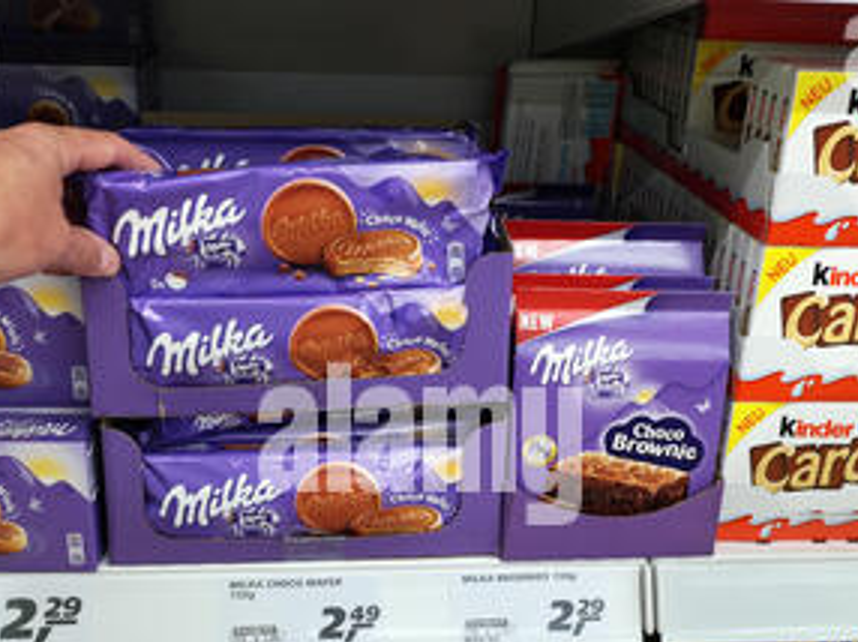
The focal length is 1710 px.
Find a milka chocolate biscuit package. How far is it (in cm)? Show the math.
Position in the image: (298, 226)
Edges: (97, 232), (487, 217)
Apparent size = sqrt((487 - 97)**2 + (232 - 217)**2) = 390 px
Physical size ~ 20.9 cm
Distance = focal length * physical size / apparent size = 1710 * 20.9 / 390 = 91.6 cm
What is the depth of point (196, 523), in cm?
97.9
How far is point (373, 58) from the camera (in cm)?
129.1
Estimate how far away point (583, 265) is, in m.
1.022
